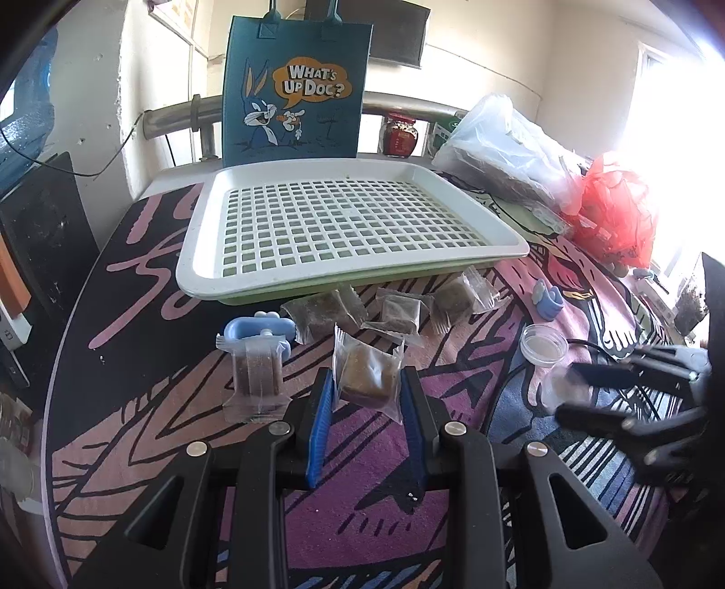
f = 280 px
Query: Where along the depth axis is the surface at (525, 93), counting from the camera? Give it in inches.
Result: The camera is 60.1 inches from the surface at (525, 93).
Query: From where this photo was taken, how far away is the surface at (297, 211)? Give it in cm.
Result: It's 27.6 centimetres away.
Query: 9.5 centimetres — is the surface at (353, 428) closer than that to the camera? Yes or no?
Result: no
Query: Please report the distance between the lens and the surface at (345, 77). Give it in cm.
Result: Estimated at 37.4 centimetres.
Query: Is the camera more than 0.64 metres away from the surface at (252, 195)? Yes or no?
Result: no
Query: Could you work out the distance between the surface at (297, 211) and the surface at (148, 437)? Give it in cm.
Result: 24.6 centimetres
